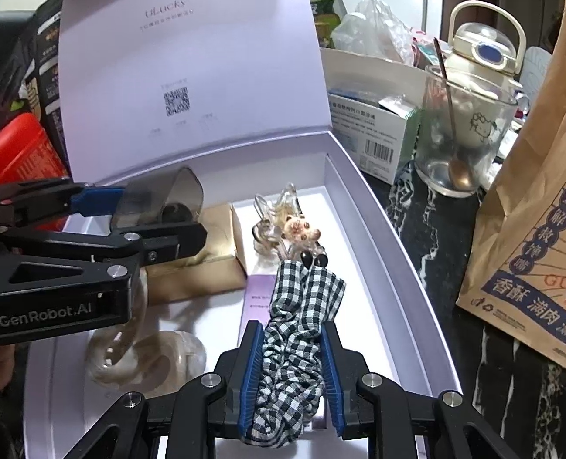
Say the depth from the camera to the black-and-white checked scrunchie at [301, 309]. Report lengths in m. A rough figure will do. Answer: I'd say 0.12 meters.
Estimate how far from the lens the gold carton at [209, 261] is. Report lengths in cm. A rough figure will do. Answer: That's 15 centimeters.
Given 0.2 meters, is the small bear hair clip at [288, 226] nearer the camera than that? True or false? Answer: true
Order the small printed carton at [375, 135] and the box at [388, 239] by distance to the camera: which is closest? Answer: The box sits closer.
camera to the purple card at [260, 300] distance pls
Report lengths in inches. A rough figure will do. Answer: The camera is 6 inches from the purple card at [260, 300].
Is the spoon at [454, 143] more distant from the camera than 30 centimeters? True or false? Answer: false
